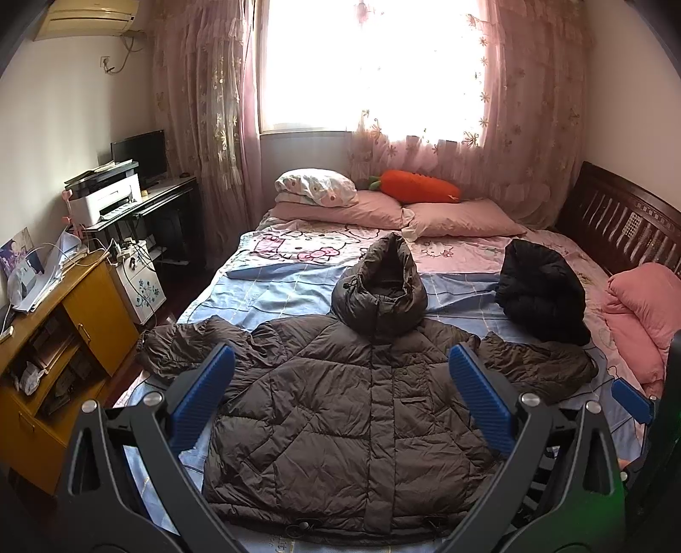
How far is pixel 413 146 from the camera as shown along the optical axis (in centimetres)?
137.9

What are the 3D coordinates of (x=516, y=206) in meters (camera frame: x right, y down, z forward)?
(1.154, -0.434, 1.409)

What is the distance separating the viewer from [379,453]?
0.382 metres

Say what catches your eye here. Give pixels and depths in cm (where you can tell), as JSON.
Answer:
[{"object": "wall-mounted air conditioner", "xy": [87, 17]}, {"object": "dark monitor", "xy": [141, 155], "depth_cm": 130.9}, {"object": "bright window", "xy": [366, 64]}, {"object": "cluttered yellow wooden cabinet", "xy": [98, 315]}, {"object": "orange plush carrot", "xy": [419, 186], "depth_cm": 138.4}, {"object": "white printer", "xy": [106, 200]}]

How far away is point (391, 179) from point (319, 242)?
62.5 centimetres

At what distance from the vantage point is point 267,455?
1.183 feet

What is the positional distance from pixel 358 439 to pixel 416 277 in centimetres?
47.3

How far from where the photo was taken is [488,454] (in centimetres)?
33.5

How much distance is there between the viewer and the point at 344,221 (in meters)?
1.273

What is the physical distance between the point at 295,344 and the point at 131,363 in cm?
116.2

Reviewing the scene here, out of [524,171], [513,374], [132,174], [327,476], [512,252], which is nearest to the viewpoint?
[327,476]

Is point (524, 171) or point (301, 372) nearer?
point (301, 372)

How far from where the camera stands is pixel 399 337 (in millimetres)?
617

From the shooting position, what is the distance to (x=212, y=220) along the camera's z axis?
5.407ft

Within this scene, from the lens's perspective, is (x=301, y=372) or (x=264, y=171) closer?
(x=301, y=372)

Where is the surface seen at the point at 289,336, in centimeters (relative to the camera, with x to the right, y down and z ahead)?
(-12.2, 15.2, 60.0)

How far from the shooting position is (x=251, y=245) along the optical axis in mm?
1086

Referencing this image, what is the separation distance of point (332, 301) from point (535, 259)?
0.636 m
